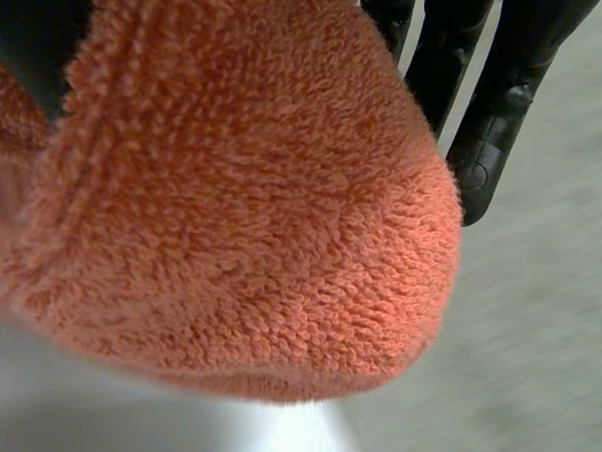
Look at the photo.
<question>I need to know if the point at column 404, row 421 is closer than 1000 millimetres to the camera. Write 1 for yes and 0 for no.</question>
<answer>1</answer>
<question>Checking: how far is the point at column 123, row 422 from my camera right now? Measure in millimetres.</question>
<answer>245 millimetres</answer>
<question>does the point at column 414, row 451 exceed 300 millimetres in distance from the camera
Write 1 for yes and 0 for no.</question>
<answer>1</answer>
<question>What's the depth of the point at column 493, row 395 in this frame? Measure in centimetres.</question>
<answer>45.5 centimetres</answer>
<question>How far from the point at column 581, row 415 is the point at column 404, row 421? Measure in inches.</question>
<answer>6.7 inches</answer>
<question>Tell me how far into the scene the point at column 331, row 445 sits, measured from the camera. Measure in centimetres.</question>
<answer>44.0 centimetres</answer>
